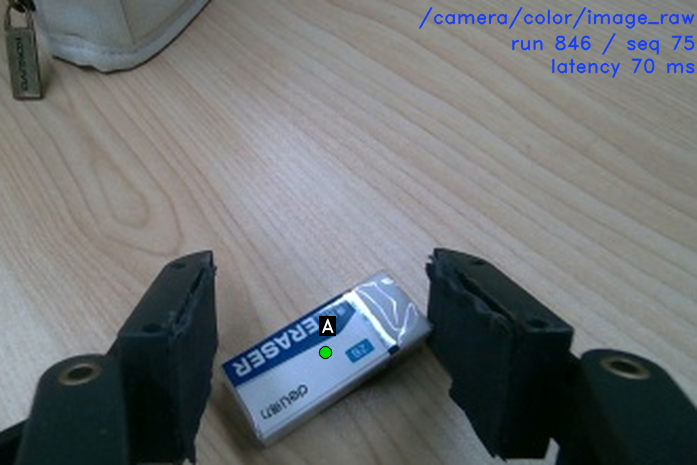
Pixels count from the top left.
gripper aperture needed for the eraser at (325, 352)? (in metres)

0.018 metres

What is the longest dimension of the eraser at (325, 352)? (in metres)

0.042 metres

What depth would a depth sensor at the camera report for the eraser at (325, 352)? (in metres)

0.094 metres

